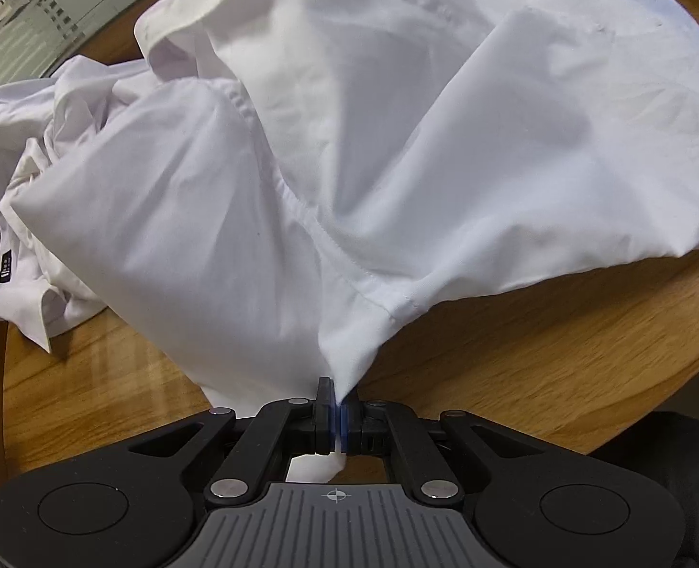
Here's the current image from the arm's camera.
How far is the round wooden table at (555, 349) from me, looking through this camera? Close to 14.3 cm.
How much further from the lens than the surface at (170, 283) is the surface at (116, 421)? by 5.4 cm
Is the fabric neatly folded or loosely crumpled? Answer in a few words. loosely crumpled
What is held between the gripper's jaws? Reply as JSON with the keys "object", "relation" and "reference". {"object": "white cloth", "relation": "between", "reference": "gripper jaws"}
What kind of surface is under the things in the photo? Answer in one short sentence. They are on a brown wooden surface with a curved edge.
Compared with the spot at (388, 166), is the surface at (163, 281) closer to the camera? Yes.
